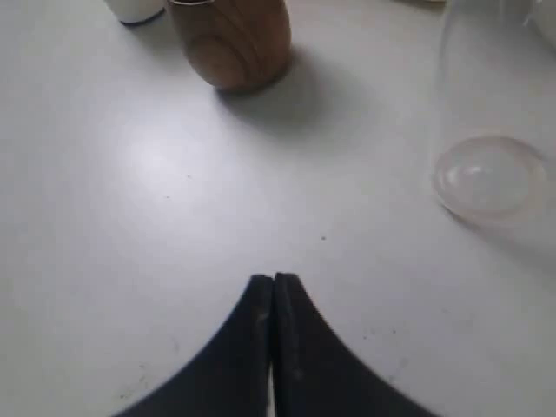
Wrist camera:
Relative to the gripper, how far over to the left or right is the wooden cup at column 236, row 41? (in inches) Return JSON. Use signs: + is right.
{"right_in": -0.8}
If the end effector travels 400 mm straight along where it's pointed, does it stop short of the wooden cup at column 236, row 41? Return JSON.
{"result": false}
